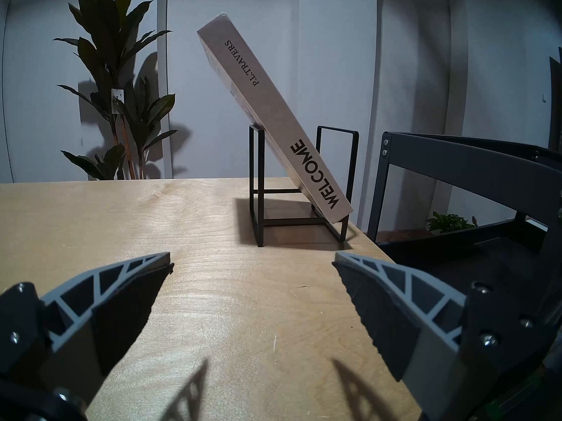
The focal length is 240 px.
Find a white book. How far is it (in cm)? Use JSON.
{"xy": [234, 62], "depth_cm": 21.4}
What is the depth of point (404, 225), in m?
1.974
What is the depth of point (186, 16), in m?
1.397
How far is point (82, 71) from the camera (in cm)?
126.8
